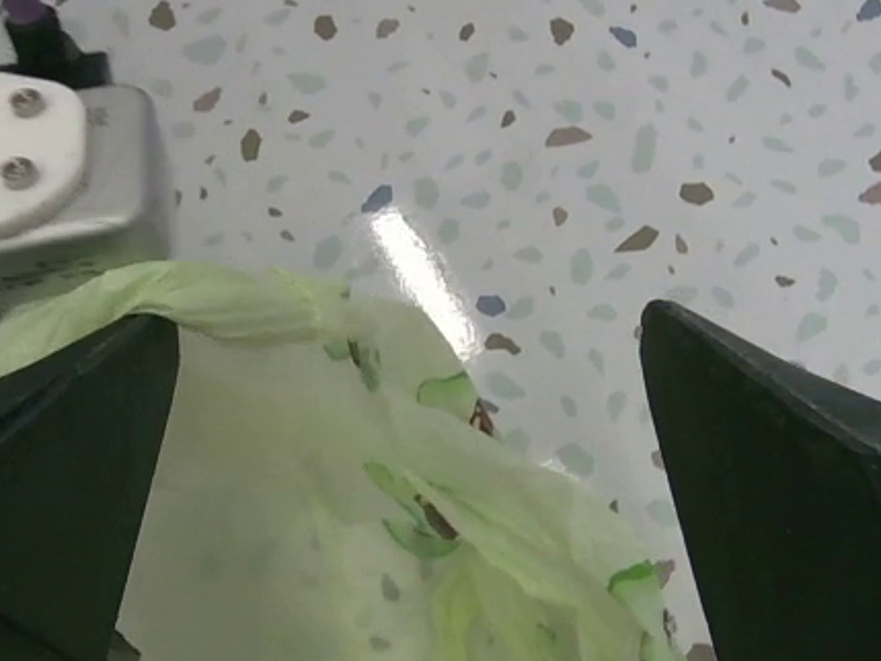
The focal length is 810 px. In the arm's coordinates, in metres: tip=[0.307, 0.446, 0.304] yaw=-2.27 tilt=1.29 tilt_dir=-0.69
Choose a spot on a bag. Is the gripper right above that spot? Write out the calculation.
Bag: at (348, 545)
Going straight down, the gripper lands at: (433, 486)
Error right in the picture ~ -0.044 m
Error up in the picture ~ -0.027 m
Picture right, in the arm's axes = (cos(yaw), sin(yaw)) = (cos(-2.27), sin(-2.27)) = (-0.644, -0.765)
Picture up, in the arm's axes = (-sin(yaw), cos(yaw)) = (0.765, -0.644)
Move = error right * picture right + error up * picture up = -0.044 * (-0.644, -0.765) + (-0.027) * (0.765, -0.644) = (0.008, 0.051) m
Target = tip + move = (0.307, 0.446) + (0.008, 0.051) = (0.315, 0.497) m
Distance to move = sqrt(0.008**2 + 0.051**2) = 0.052 m
Lined up (within 0.02 m)? 0.052 >= 0.02, so no
